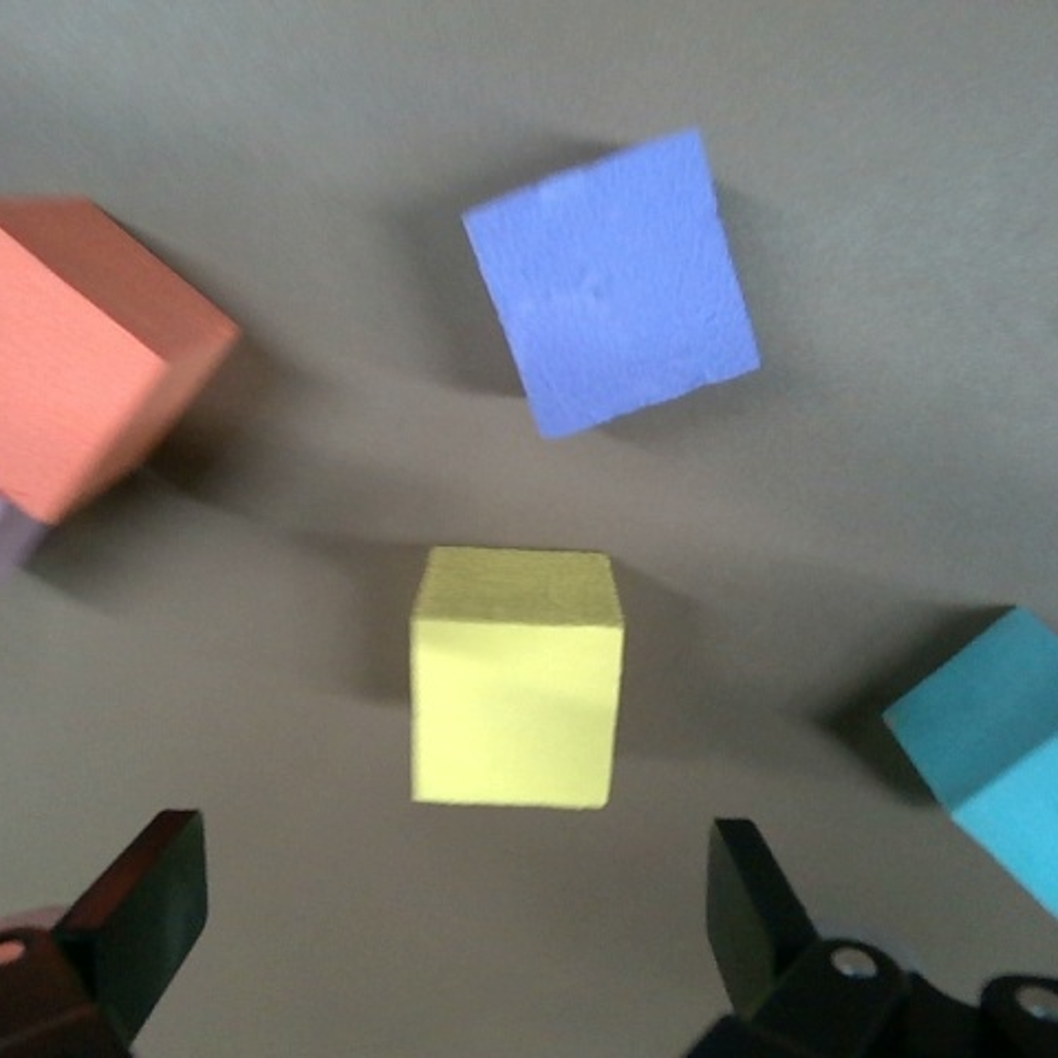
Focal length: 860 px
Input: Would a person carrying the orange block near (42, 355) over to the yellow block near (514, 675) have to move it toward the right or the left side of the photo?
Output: right
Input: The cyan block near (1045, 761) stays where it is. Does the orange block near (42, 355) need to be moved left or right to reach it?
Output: right
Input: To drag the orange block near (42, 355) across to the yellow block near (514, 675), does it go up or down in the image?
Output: down
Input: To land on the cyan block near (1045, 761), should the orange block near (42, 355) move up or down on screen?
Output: down
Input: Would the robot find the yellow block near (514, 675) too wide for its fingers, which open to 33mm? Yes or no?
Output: yes
